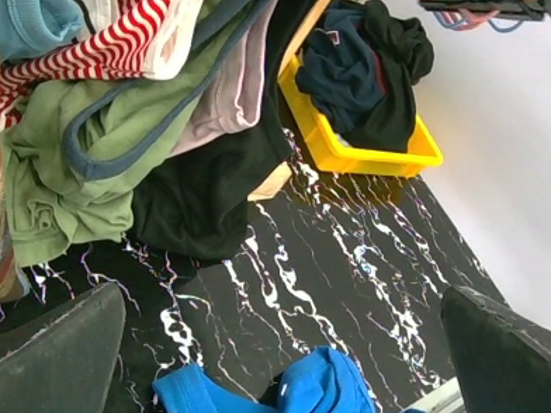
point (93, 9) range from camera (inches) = 16.0
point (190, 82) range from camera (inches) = 16.7
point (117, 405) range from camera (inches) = 18.8
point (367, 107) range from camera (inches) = 32.3
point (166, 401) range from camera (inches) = 18.6
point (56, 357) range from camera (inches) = 4.2
